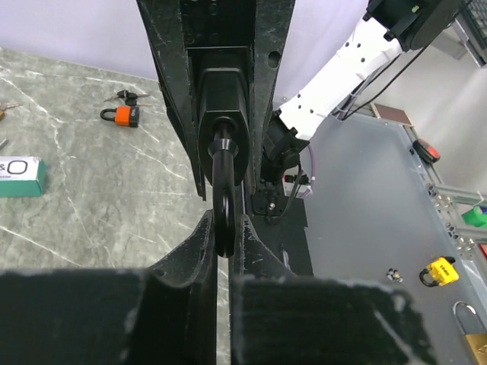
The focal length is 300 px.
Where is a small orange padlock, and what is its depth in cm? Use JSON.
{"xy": [122, 115], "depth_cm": 58.1}
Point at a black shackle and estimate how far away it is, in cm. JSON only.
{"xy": [222, 191], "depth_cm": 11.6}
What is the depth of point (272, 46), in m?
0.157
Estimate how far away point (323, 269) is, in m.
0.537
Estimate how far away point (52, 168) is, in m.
0.496
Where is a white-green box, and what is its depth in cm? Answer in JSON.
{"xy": [19, 177], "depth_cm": 42.7}
